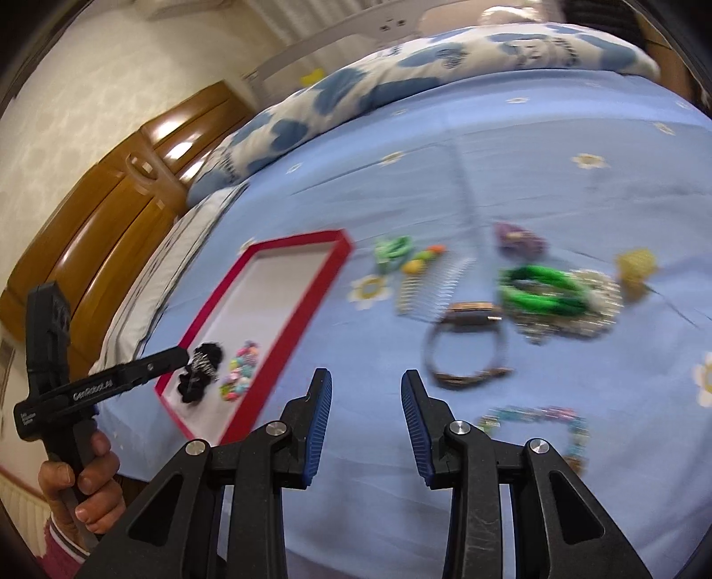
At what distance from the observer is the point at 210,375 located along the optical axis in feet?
0.959

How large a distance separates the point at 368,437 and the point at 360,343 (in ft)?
0.276

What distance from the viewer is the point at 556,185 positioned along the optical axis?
0.235 meters

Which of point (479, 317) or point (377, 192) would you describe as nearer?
point (479, 317)

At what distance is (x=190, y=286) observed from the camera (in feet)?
1.786

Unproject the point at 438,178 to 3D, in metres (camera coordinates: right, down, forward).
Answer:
(0.105, -0.175, 0.338)

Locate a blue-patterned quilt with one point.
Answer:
[401,67]

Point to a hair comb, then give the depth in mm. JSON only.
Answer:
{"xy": [427, 285], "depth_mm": 238}

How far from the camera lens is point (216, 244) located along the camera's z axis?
2.020ft

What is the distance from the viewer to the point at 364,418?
18.9 cm

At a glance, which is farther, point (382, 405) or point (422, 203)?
point (422, 203)

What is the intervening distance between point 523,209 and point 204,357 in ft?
1.340

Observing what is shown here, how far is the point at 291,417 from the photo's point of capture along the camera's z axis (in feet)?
0.279

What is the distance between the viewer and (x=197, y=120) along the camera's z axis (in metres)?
1.030

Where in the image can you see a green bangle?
[543,290]

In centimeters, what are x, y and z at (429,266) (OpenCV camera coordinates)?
(6.3, -3.7, 24.9)

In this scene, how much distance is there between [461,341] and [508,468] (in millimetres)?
137

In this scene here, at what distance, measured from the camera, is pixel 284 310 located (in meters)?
0.316

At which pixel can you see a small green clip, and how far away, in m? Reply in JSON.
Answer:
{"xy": [392, 252], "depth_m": 0.271}

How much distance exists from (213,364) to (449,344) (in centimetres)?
27.5

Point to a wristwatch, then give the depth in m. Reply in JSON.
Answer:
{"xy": [467, 343], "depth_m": 0.190}

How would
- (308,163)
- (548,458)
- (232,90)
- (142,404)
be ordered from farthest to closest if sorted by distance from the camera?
(232,90)
(308,163)
(142,404)
(548,458)
